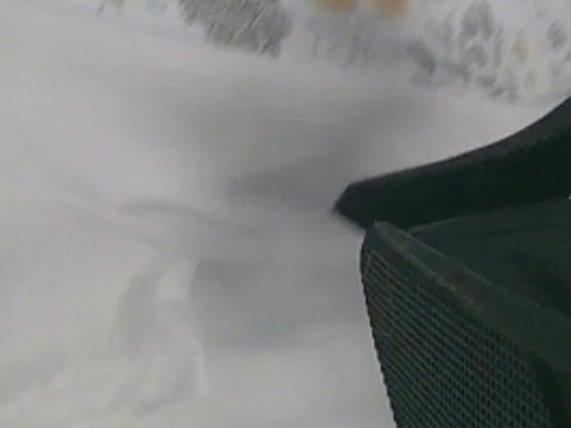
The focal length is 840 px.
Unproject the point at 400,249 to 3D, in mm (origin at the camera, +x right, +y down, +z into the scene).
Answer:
(17, 5, 132)

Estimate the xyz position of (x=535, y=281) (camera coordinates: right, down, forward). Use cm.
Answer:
(7.2, 1.9, 26.2)

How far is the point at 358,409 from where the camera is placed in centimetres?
39.5

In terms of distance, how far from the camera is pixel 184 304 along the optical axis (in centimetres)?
31.9

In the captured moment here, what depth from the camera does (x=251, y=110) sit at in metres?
0.339

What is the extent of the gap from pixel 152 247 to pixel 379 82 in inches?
5.84

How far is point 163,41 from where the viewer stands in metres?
0.305

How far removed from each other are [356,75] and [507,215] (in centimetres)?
14.3

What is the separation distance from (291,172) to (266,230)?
28 mm

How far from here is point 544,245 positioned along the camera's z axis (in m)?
0.259

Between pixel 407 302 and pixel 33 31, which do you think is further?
pixel 33 31

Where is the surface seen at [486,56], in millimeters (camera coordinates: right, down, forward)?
(106, -84, 462)

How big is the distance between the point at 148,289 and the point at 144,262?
0.010m

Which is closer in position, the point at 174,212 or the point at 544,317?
the point at 544,317

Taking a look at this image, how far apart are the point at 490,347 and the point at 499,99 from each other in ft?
1.292

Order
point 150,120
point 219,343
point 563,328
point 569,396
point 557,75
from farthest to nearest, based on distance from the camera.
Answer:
point 557,75 > point 219,343 > point 150,120 > point 563,328 > point 569,396

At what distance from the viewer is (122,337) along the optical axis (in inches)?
11.76

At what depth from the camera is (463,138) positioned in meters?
0.447

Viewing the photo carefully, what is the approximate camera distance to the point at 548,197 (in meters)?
0.319

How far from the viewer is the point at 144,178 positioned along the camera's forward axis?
11.88 inches

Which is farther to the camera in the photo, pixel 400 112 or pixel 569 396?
pixel 400 112

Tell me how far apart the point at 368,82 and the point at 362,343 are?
11.9 centimetres

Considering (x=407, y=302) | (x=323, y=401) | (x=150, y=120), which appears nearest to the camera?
(x=407, y=302)
